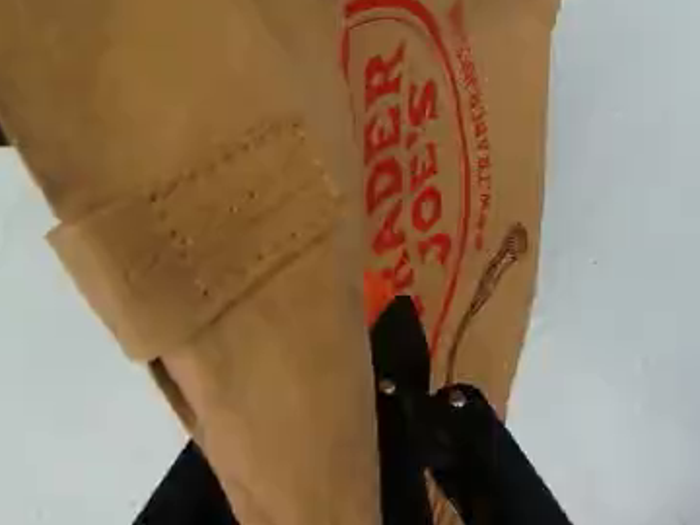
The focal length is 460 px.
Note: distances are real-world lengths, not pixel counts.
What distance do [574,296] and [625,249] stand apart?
52 millimetres

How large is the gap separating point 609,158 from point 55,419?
1.837 ft

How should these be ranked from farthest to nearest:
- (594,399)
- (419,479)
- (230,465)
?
(594,399), (419,479), (230,465)

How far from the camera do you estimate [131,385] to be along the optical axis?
457mm

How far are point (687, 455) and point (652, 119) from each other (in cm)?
30.4

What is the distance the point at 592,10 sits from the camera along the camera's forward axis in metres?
0.294

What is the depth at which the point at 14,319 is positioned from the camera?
44.2cm

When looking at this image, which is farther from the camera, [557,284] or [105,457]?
[105,457]

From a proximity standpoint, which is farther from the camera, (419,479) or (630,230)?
(630,230)

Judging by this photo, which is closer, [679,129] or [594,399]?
[679,129]

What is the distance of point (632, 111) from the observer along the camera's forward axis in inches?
12.51

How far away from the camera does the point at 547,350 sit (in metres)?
0.398

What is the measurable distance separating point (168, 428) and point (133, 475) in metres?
0.078

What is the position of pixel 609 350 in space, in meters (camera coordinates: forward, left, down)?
(0.393, -0.214, 0.071)

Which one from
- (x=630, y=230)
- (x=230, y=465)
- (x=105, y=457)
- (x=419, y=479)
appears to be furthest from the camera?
(x=105, y=457)

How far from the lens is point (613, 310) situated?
1.242ft

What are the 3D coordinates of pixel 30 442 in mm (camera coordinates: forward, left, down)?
(502, 331, 184)

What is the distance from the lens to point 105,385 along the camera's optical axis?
461mm

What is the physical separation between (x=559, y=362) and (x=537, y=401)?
0.042 metres

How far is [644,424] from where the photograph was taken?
0.419m

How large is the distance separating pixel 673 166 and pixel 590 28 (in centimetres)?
11.9

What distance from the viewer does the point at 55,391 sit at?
471mm

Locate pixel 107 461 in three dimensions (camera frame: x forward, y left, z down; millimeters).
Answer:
(500, 248, 201)
